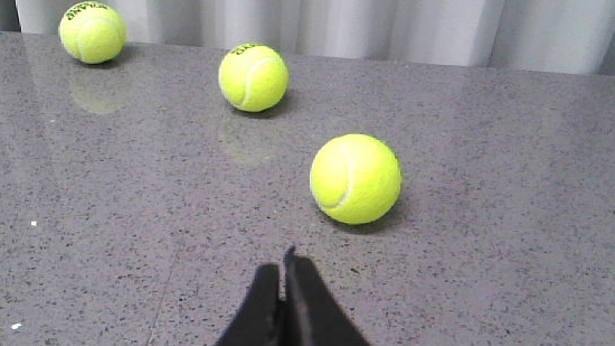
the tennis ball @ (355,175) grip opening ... 2.5 inches
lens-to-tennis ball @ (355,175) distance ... 14.9 inches
